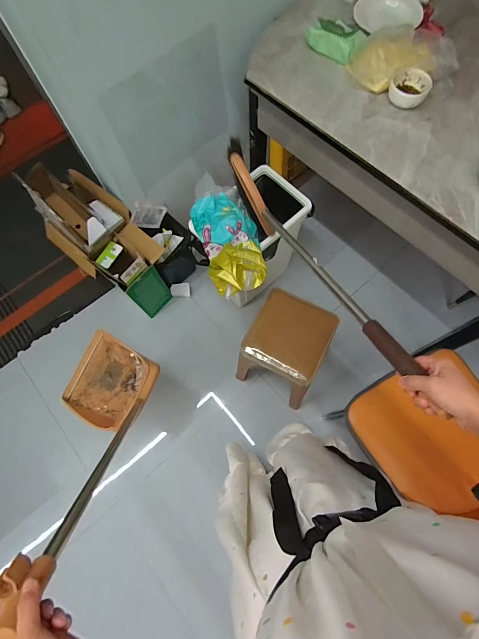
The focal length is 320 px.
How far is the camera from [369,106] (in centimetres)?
89.8

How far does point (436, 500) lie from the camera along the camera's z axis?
33.98 inches

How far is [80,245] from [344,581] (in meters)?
1.311

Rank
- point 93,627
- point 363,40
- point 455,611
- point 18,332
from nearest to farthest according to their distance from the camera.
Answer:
point 455,611
point 363,40
point 93,627
point 18,332

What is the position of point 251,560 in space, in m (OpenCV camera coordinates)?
(0.015, 0.312, 0.419)

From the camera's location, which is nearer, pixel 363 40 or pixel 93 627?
pixel 363 40

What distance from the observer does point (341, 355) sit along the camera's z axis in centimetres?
164.8

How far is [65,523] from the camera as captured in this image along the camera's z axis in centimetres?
46.2

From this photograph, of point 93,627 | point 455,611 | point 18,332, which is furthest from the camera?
point 18,332

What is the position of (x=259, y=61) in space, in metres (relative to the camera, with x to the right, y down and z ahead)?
(0.060, -0.762, 0.955)

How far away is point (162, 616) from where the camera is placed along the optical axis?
1.165m

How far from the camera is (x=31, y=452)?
1469 mm

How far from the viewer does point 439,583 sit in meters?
0.194

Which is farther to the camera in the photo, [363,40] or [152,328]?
[152,328]

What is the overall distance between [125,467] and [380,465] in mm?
959

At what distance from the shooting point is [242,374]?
1.286m

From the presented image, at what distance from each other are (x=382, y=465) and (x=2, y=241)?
1947 mm

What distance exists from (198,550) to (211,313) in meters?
0.974

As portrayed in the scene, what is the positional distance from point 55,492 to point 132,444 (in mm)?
547

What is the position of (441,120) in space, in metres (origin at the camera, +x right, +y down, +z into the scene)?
(0.545, -0.537, 0.870)

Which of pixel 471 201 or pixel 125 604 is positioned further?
pixel 125 604

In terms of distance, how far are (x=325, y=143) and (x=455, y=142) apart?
1.093 feet

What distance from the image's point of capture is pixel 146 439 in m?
1.368
